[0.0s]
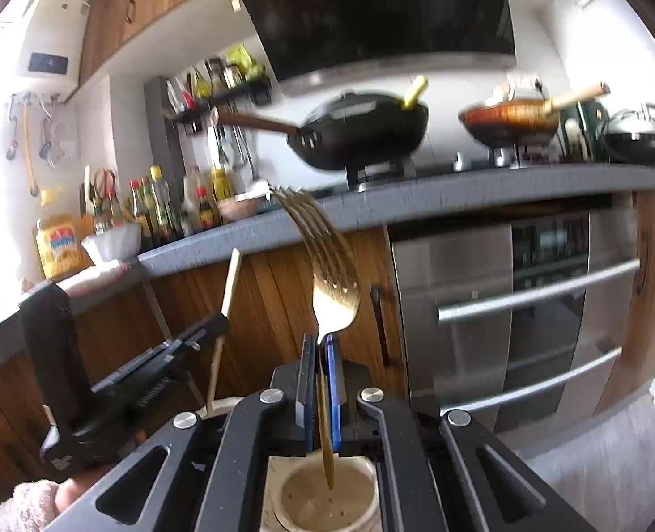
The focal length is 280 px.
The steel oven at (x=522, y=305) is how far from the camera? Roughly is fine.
0.34 meters or so.

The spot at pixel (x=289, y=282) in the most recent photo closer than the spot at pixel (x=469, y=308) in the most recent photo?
No.

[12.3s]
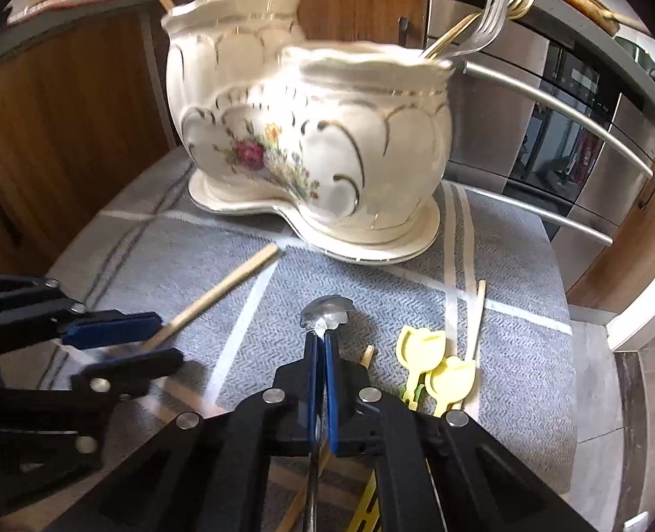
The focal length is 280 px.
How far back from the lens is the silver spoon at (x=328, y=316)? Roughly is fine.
About 0.14 meters from the camera.

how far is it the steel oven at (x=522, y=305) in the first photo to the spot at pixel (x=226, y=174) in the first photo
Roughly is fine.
About 0.98 meters.

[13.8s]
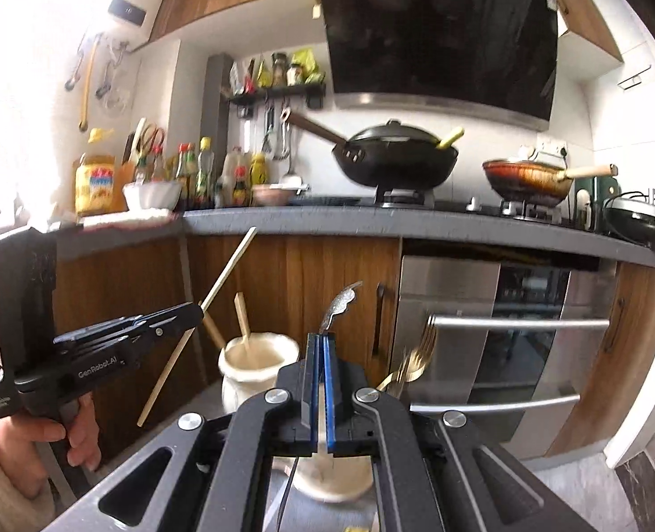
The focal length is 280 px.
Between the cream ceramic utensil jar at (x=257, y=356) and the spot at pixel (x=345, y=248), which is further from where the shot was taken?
I'd go with the spot at pixel (x=345, y=248).

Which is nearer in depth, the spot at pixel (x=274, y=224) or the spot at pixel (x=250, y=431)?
The spot at pixel (x=250, y=431) sits closer.

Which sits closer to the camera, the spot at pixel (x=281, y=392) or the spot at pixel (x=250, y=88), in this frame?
That would be the spot at pixel (x=281, y=392).

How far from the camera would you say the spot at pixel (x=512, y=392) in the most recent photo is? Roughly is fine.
It's 0.50 meters away.

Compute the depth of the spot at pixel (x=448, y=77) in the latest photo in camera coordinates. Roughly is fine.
Maybe 0.75 meters.

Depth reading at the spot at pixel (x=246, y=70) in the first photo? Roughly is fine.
It's about 0.75 meters away.

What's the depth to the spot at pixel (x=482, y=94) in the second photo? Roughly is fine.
Depth: 0.32 meters.

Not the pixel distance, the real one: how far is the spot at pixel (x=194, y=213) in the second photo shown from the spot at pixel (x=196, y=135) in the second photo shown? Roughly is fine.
That's roughly 0.08 meters.

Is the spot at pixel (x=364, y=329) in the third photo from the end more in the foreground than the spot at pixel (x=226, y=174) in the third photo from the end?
Yes.

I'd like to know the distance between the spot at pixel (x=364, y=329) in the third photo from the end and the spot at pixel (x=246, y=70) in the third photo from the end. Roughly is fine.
0.90 meters

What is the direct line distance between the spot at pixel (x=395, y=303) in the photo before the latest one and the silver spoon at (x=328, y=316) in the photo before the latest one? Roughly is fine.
Around 0.04 meters.

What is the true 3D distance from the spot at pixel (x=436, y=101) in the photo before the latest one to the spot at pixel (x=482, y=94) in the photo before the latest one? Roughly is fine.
Straight line: 0.36 meters.

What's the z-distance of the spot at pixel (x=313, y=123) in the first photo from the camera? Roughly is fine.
It's 0.51 meters away.

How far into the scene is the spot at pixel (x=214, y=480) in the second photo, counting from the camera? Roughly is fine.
Estimated at 0.04 meters.

